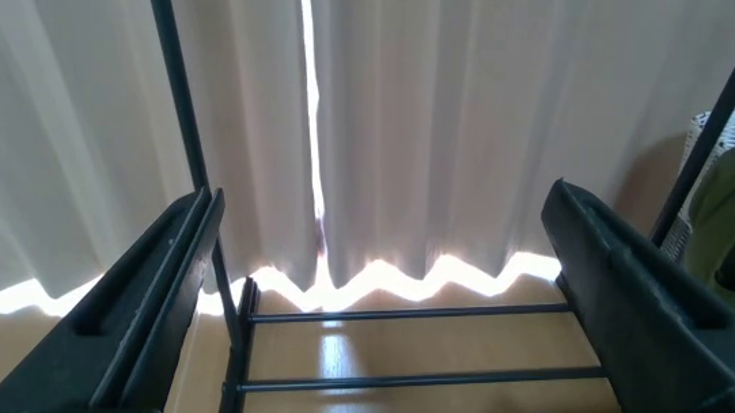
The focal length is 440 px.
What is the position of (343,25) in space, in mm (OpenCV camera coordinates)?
(-39, -279, 684)

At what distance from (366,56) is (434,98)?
134 millimetres

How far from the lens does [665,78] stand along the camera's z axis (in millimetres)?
800

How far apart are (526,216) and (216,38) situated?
2.319 feet

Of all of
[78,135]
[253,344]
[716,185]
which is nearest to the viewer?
[716,185]

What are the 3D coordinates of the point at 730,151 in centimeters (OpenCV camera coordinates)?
(48.7, -7.3, 61.4)

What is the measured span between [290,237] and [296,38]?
1.347 ft

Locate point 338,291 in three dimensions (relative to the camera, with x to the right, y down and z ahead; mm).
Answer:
(-67, 191, 1001)

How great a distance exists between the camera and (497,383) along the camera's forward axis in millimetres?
846

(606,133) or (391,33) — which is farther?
(606,133)

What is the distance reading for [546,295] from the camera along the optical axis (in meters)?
1.019

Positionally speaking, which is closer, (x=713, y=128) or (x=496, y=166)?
(x=713, y=128)

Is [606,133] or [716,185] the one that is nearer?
[716,185]

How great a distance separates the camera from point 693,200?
2.134 feet

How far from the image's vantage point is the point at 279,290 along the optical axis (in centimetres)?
101.5

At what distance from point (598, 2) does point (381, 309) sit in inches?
27.37

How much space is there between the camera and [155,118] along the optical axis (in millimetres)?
782

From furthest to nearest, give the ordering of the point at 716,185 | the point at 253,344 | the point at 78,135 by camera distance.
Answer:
the point at 253,344 → the point at 78,135 → the point at 716,185

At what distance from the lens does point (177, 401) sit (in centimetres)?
79.8

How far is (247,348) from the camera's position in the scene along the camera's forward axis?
2.895 ft

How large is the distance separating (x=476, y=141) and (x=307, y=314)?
1.644 feet

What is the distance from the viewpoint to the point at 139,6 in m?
0.644

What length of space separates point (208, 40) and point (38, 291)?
0.730m
